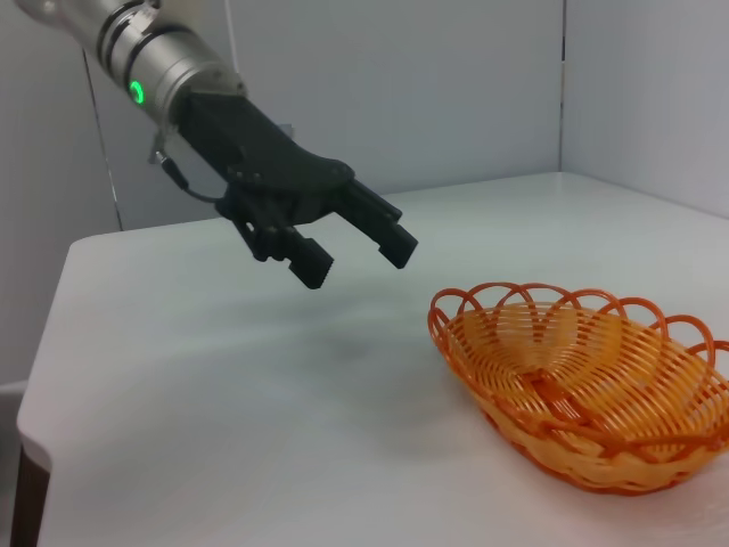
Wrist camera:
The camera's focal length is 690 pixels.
Q: The basket @ (587, 380) to pixel (668, 212), how far (cm)? Use a full sentence.
A: A string stretched from the basket @ (587, 380) to pixel (668, 212) would measure 38.3 cm.
Q: Which is closest to the camera between pixel (668, 212) and the basket @ (587, 380)? Use a full sentence.
A: Between pixel (668, 212) and the basket @ (587, 380), the one more in the foreground is the basket @ (587, 380).
Q: How do pixel (457, 88) and pixel (328, 179) compare, which is closer to the camera? Use a full sentence.
A: Comparing pixel (457, 88) and pixel (328, 179), the smaller distance from the camera belongs to pixel (328, 179).
Q: Compute the depth of pixel (540, 364) in camera coordinates. In cm, please. Use a full sentence.
A: The distance from the camera to pixel (540, 364) is 38.2 cm.
Q: How far is pixel (251, 56) from where the picture was taken (cm)? Use a full sentence.
A: The depth of pixel (251, 56) is 76.4 cm.
Q: Depth to pixel (112, 104), please. In cm, please. Use a full sentence.
A: Relative to the camera, pixel (112, 104) sits at a depth of 103.4 cm.
Q: Work out how far pixel (324, 82) is from the camera's viewpoint. In cm, please. Use a full sentence.
A: The scene depth at pixel (324, 82) is 79.1 cm.
